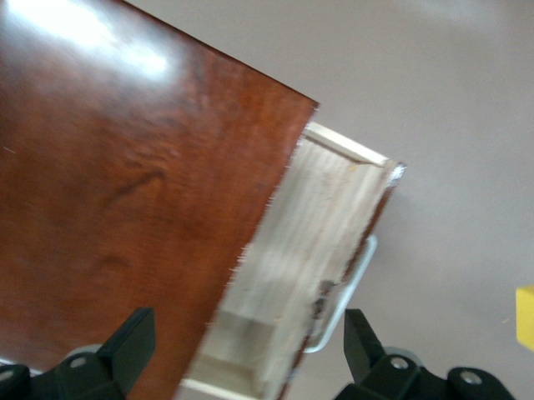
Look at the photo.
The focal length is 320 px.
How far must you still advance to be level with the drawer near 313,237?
0.244 m
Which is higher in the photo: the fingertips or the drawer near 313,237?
the drawer near 313,237
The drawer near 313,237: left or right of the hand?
right
